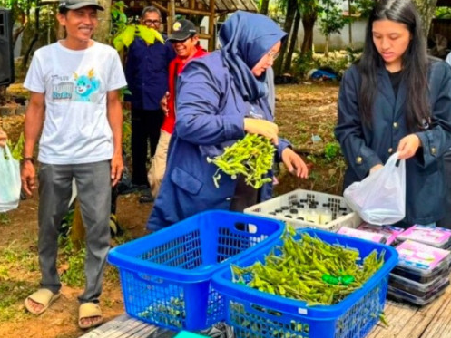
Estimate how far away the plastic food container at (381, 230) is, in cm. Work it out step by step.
Edge pixels: (356, 227), (401, 231)
Actual size ≈ 18.5 cm
Apparent size = √((401 − 356)² + (231 − 227)²) = 45 px
Focal length ≈ 560 px
Depth = focal length × actual size / apparent size = 560 × 18.5 / 45 = 230.2 cm
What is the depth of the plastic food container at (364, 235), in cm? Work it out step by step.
Edge pixels: (338, 229), (387, 240)
Actual size ≈ 18.1 cm
Apparent size = √((387 − 338)² + (240 − 229)²) = 50 px
Depth = focal length × actual size / apparent size = 560 × 18.1 / 50 = 202.7 cm
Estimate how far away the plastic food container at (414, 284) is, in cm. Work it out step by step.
Edge pixels: (389, 280), (448, 284)
Actual size ≈ 19.0 cm
Apparent size = √((448 − 389)² + (284 − 280)²) = 59 px
Depth = focal length × actual size / apparent size = 560 × 19.0 / 59 = 180.3 cm
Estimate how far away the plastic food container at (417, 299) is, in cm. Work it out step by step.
Edge pixels: (387, 292), (444, 292)
Actual size ≈ 18.3 cm
Apparent size = 444 − 387 = 57 px
Depth = focal length × actual size / apparent size = 560 × 18.3 / 57 = 179.8 cm
